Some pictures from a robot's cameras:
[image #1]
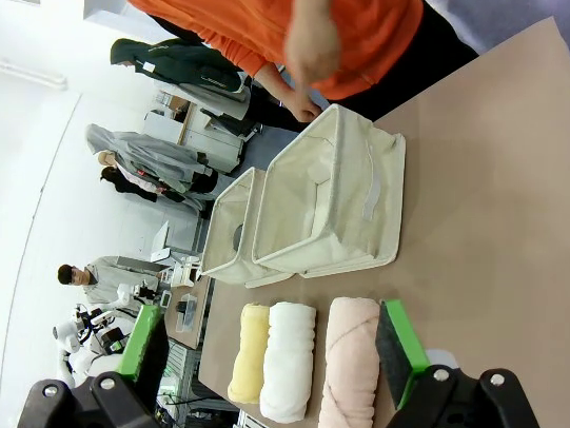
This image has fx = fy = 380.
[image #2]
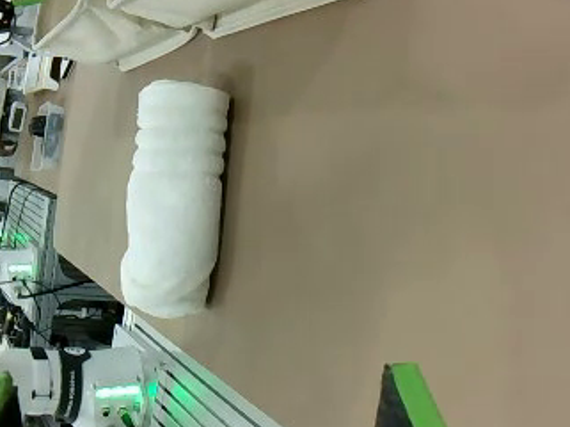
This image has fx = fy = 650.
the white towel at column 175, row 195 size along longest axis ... 8.3 inches
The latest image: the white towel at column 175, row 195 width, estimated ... 3.4 inches
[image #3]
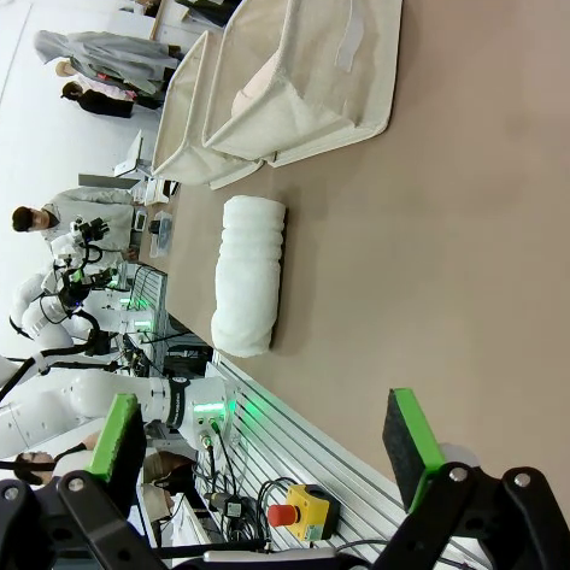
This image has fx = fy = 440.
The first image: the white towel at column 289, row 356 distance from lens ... 24.1 inches
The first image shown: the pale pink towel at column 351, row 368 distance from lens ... 18.6 inches
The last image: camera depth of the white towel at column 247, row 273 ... 21.7 inches
